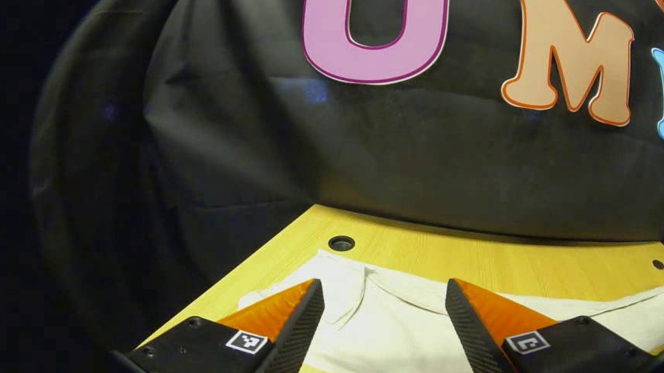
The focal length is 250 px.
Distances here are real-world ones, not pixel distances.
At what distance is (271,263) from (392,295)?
0.758 ft

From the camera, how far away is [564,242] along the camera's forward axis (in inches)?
14.52

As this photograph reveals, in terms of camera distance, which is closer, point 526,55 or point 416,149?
point 526,55

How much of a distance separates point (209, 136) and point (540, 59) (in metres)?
0.708

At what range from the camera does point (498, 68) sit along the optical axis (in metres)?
0.277

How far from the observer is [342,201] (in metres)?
0.568

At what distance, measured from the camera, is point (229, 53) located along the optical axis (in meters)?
0.456

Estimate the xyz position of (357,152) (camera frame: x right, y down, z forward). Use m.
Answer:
(0.049, -0.074, 0.477)

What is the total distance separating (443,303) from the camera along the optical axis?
0.307m

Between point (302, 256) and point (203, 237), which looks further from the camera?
point (203, 237)

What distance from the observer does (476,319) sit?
0.275 feet

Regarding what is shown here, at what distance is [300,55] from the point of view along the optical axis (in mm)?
412

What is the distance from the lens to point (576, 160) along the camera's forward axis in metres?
0.276

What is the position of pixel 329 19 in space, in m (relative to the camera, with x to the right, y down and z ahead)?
(-0.026, -0.338, 0.352)

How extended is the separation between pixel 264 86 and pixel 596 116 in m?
0.657

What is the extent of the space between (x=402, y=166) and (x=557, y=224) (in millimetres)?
372

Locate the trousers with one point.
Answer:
(397, 345)

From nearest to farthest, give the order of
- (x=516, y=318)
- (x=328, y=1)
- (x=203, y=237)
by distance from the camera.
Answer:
(x=516, y=318) < (x=328, y=1) < (x=203, y=237)
